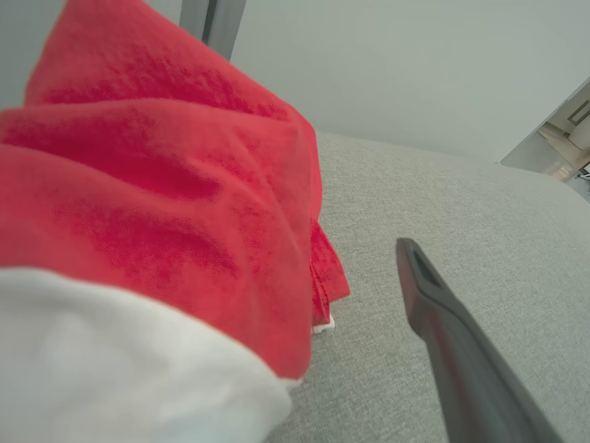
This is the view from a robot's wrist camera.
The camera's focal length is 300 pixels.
Measured point to point, the surface at (408, 27) and the surface at (460, 112) are 31.1 centimeters apart.
From the look of it, the surface at (408, 27) is 51.2 centimeters from the camera.
The range from the camera to the surface at (541, 139) is 309.0 centimeters.
The camera is separated from the surface at (529, 249) by 31.7 centimeters.
Between the surface at (475, 374) and the surface at (460, 112), the object deeper in the scene is the surface at (460, 112).
The distance between the camera and the surface at (418, 35) comes out to 52.8 centimeters.
From the lens, the surface at (584, 285) is about 30.9 centimeters away.
